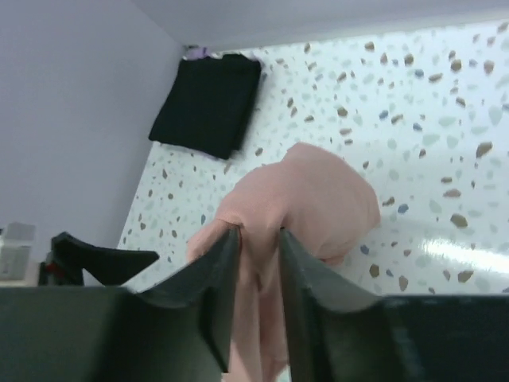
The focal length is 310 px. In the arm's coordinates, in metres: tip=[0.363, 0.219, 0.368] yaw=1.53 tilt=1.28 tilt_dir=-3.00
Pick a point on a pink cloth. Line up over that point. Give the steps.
Pink cloth: pixel (296, 195)
Spot straight below the gripper: (257, 233)
Gap right in the picture ≈ 0.011 m
Gap up in the picture ≈ 0.023 m
Picture right, in the arm's axes = (cos(yaw), sin(yaw)) = (cos(1.53), sin(1.53)) = (0.041, 0.999)
Picture up, in the arm's axes = (-sin(yaw), cos(yaw)) = (-0.999, 0.041)
Move = gap right × picture right + gap up × picture up = 0.011 × (0.041, 0.999) + 0.023 × (-0.999, 0.041) = (-0.023, 0.012) m
Goal = tip + move = (0.363, 0.219) + (-0.023, 0.012) = (0.340, 0.231) m
Distance to move = √((-0.023)² + 0.012²) = 0.026 m
Lined up to begin with (within 0.02 m)? 0.026 ≥ 0.02, so no
